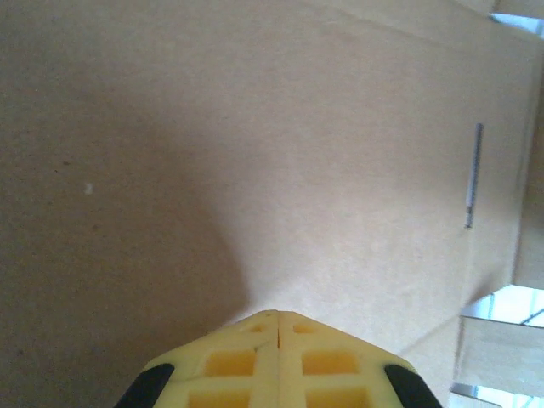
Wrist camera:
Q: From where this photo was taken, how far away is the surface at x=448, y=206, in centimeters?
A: It's 17.1 centimeters away.
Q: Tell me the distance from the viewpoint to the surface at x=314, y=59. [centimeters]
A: Its depth is about 10.4 centimeters.
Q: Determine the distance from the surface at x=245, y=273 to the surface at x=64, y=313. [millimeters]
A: Around 47 millimeters, point to point.
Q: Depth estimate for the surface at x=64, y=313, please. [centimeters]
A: About 7.3 centimeters from the camera.
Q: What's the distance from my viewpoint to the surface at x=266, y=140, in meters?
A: Looks like 0.098 meters.
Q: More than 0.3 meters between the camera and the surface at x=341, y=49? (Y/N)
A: N
